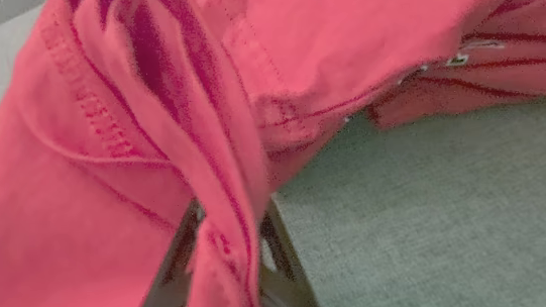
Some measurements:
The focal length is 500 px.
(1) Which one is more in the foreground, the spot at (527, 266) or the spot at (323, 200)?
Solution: The spot at (527, 266).
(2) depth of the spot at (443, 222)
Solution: 16.9 cm.
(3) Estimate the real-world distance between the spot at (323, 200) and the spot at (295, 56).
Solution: 5.2 cm.
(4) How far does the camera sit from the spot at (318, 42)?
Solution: 16.9 cm.
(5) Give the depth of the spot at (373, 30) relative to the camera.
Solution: 16.0 cm.
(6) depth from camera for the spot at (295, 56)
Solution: 17.1 cm.
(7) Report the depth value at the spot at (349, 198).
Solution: 18.0 cm.
